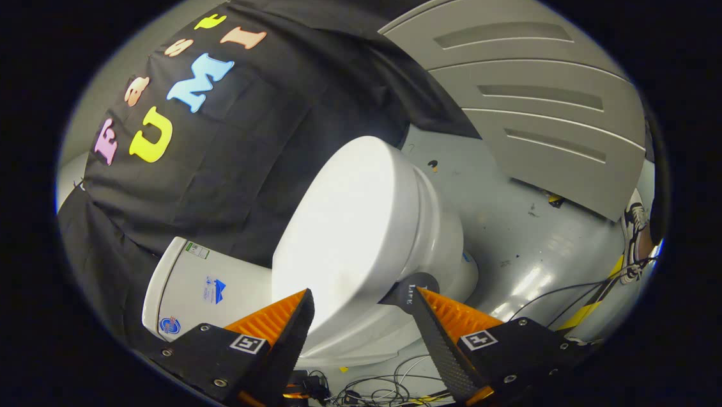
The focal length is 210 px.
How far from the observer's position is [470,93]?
313 millimetres

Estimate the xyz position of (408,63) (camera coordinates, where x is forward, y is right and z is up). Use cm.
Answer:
(75.6, 22.9, 78.6)

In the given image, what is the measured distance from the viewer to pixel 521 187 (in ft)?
1.891

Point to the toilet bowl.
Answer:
(445, 249)

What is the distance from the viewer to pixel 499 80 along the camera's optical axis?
0.215m

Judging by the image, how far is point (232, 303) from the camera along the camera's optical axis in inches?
13.10

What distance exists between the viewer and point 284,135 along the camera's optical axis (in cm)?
100.3

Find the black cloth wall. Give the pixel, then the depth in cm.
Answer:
(257,126), 92.0 cm

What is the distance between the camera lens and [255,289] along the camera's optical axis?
1.341 ft

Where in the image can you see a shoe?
[635, 223]

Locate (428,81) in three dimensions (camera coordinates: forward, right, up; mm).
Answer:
(825, 339, 707)

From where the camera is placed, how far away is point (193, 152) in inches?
31.09

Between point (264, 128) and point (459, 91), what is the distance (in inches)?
37.98

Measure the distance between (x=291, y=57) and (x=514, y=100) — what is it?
1179 mm

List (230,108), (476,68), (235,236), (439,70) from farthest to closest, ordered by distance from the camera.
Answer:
1. (235,236)
2. (230,108)
3. (439,70)
4. (476,68)

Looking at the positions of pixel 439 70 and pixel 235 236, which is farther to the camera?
pixel 235 236

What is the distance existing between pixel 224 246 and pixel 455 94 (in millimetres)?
1361

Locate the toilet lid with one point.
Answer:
(347, 236)

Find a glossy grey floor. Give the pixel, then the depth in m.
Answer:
(526, 236), 0.498 m

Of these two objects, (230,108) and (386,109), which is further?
(386,109)

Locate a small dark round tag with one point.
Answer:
(412,291)

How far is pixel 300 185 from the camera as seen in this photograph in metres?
1.141

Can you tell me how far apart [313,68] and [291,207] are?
0.950m
